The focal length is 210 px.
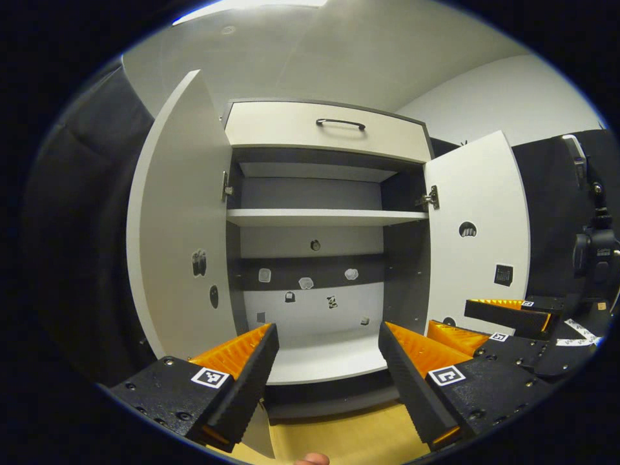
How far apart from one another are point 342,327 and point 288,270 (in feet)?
0.821

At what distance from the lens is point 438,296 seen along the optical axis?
32.2cm

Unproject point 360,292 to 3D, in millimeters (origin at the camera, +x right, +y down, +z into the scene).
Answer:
(144, 198, 558)

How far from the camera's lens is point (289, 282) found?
536mm

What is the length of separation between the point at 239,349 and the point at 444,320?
0.366m

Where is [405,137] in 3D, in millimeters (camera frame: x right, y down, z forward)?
(206, -243, 378)

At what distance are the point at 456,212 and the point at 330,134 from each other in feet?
0.918

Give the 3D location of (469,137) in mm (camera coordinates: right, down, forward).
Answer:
(1085, -769, 967)

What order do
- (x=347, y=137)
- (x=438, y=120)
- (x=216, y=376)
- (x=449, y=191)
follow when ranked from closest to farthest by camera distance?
(x=216, y=376) → (x=449, y=191) → (x=347, y=137) → (x=438, y=120)

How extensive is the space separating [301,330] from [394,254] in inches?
13.85

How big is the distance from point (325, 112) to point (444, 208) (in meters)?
0.318

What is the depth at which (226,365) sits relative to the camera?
79mm

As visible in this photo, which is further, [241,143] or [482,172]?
[241,143]

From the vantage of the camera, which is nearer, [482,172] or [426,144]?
[482,172]

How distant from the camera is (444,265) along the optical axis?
1.039ft

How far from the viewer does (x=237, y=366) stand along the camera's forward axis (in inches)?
3.14

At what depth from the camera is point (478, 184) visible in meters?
0.235

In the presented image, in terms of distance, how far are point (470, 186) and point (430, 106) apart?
1.743 meters

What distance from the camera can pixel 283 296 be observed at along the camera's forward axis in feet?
1.740

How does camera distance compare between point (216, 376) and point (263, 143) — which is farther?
point (263, 143)

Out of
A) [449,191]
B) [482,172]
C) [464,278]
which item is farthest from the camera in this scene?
[449,191]

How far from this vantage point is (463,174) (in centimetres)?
26.7

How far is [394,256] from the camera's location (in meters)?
0.501
